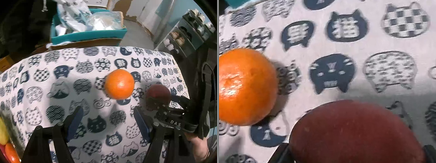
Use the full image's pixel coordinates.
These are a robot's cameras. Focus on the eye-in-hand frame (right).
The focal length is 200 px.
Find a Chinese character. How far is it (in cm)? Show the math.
Pixel: (347, 27)
Edge pixels: (333, 28), (358, 27)
Span in pixels = √((358 − 333)² + (28 − 27)²) = 25 px
True span ≈ 2.3 cm
Distance = focal length × true span ÷ span in pixels = 200 × 2.3 ÷ 25 = 18.4 cm
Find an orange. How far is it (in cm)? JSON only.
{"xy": [242, 87], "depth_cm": 12.5}
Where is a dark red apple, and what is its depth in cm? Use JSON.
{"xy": [361, 161], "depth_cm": 8.5}
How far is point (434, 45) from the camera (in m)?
0.158
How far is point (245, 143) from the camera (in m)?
0.159
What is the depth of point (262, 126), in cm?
16.3
